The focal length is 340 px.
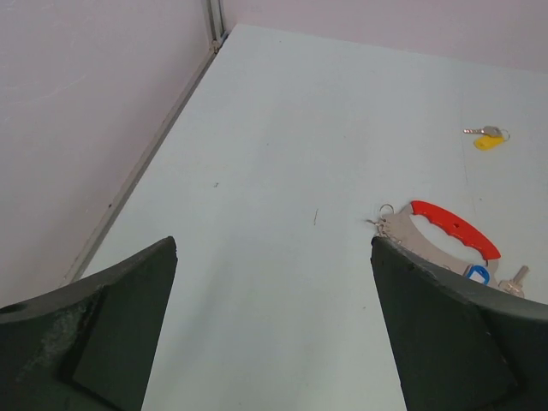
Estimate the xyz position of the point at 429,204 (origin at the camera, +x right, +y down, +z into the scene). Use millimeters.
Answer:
(195, -5, 427)

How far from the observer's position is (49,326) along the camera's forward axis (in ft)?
0.220

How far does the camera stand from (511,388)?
65mm

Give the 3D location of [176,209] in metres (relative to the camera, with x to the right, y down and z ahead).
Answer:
(-0.127, 0.001, 0.425)

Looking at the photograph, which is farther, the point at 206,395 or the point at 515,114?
the point at 515,114

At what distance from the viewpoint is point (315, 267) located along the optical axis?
0.383 metres

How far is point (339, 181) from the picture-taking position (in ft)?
1.465

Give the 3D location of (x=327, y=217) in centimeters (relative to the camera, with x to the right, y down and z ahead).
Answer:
(6.3, 1.1, 41.8)

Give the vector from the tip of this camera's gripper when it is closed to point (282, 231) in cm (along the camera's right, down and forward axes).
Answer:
(0.8, 1.1, 25.8)

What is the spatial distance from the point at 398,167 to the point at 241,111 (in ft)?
0.812

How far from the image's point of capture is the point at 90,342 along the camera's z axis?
3.22 inches

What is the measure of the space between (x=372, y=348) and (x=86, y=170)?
399 millimetres

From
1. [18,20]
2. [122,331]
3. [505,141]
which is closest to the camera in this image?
[122,331]

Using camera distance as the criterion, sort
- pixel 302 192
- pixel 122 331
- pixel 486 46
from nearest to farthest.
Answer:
1. pixel 122 331
2. pixel 302 192
3. pixel 486 46

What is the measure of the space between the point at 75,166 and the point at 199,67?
0.323 metres

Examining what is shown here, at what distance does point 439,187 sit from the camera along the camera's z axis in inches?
17.36

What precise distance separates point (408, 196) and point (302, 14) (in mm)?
385

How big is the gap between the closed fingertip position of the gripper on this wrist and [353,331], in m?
0.241

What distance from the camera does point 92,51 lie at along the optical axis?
1.266ft

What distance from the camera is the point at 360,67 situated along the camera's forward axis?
56.8 centimetres

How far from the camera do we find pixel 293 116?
1.672 feet

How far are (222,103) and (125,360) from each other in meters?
0.477

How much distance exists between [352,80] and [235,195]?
0.288 metres

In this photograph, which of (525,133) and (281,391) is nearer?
(281,391)

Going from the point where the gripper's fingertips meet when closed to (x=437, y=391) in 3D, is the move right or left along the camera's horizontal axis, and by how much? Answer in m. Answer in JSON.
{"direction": "right", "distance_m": 0.046}

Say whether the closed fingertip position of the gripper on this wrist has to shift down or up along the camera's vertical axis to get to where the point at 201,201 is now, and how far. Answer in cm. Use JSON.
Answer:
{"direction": "up", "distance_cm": 2.6}

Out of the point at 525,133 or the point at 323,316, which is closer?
the point at 323,316
